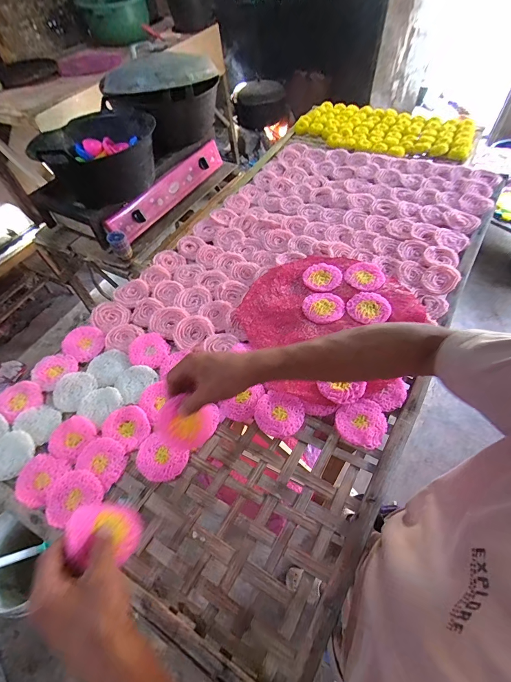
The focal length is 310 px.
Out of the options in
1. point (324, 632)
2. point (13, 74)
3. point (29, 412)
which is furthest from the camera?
point (13, 74)

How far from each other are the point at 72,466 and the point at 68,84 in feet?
5.89

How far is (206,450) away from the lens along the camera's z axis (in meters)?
0.47

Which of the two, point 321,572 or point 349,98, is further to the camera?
point 349,98

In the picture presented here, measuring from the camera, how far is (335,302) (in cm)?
59.8

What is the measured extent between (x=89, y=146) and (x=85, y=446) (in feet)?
3.61

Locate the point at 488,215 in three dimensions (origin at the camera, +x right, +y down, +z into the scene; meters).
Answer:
(0.505, -0.262, 0.687)

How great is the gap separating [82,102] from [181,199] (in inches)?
26.46

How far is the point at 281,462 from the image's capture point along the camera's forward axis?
44.6 centimetres

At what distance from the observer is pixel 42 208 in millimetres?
1203

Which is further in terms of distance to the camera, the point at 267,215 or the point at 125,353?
the point at 267,215

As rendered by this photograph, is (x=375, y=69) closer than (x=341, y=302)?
No

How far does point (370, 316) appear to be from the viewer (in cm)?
56.7

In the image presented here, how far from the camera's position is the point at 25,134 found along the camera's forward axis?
5.164 feet

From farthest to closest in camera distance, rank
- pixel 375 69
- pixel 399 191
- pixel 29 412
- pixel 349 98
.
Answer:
1. pixel 349 98
2. pixel 375 69
3. pixel 399 191
4. pixel 29 412

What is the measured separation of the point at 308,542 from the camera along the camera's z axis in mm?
378

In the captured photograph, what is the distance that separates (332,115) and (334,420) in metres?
1.05

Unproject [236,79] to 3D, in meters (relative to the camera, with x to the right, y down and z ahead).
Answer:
(-0.125, -1.735, 2.311)

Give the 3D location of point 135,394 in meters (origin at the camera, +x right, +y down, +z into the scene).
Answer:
(-0.208, 0.099, 0.534)

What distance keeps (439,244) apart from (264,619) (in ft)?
2.37

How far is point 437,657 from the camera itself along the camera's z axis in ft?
0.63

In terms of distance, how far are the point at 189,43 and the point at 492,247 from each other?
183.3 centimetres

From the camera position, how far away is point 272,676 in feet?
0.99
